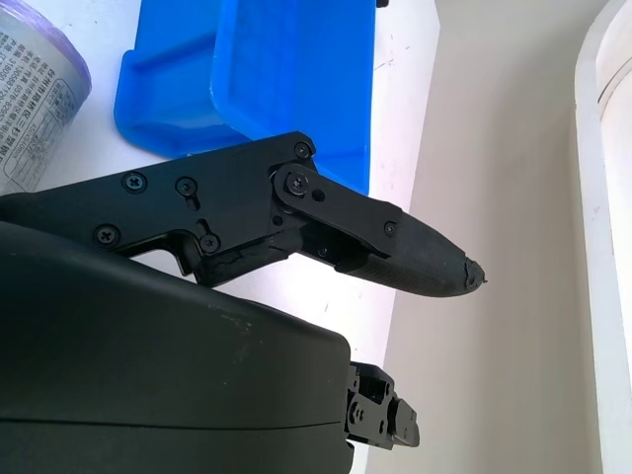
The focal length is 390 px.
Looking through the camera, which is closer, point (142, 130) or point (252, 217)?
point (252, 217)

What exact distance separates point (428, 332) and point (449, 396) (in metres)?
0.090

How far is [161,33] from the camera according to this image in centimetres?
19.4

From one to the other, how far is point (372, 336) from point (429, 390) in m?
0.125

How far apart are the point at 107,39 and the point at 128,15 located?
21 mm

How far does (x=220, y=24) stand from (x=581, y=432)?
0.591 m

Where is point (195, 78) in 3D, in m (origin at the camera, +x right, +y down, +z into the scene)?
(-0.059, -0.072, 0.175)

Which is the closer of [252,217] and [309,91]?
[252,217]

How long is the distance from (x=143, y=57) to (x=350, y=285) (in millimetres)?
310

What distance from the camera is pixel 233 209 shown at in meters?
0.080

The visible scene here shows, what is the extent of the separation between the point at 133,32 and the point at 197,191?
0.589 ft

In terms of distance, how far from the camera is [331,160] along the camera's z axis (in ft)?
1.011

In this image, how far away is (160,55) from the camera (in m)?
0.189

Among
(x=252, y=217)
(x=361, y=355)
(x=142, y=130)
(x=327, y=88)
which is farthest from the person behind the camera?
(x=361, y=355)

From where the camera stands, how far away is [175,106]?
0.590 ft

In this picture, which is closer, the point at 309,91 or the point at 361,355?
the point at 309,91

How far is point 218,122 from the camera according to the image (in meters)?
0.176

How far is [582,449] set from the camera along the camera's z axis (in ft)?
1.565

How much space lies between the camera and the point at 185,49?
7.12 inches

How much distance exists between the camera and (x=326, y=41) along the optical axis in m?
0.333

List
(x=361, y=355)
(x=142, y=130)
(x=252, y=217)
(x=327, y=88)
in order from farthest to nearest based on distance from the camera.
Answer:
(x=361, y=355) → (x=327, y=88) → (x=142, y=130) → (x=252, y=217)

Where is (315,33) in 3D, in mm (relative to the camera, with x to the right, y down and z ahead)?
(-8, -180, 339)

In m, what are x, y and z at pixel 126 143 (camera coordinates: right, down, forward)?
(-0.103, -0.049, 0.202)
